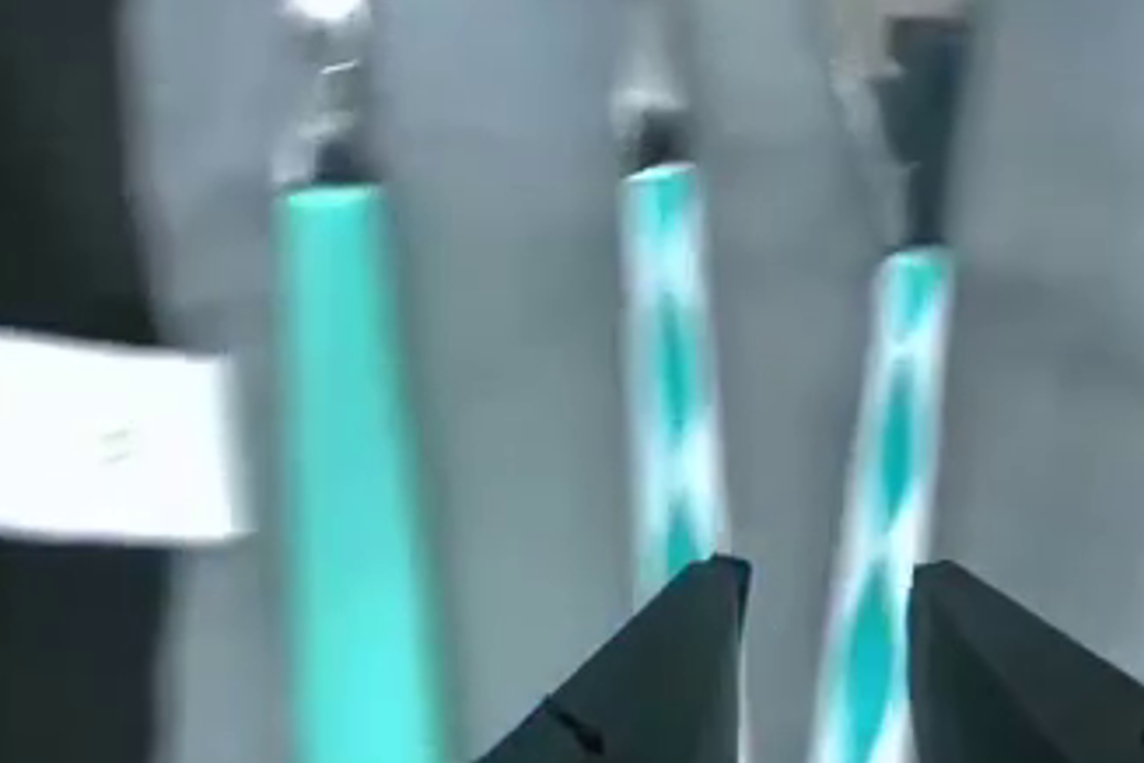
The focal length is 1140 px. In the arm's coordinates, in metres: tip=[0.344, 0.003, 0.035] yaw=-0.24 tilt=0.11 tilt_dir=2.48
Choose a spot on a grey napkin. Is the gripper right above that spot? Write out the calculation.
Grey napkin: at (1096, 222)
Spot straight below the gripper: (851, 481)
Gap right in the picture: about 0.029 m
Gap up in the picture: about 0.034 m
Picture right, in the arm's axes = (cos(yaw), sin(yaw)) = (cos(-0.24), sin(-0.24)) = (0.971, -0.238)
Picture up, in the arm's axes = (-sin(yaw), cos(yaw)) = (0.238, 0.971)
Move = gap right * picture right + gap up * picture up = 0.029 * (0.971, -0.238) + 0.034 * (0.238, 0.971) = (0.036, 0.026) m
Goal = tip + move = (0.344, 0.003) + (0.036, 0.026) = (0.380, 0.029) m
Length of the move = sqrt(0.036^2 + 0.026^2) = 0.044 m
Lined up (within 0.02 m)? 0.044 >= 0.02, so no
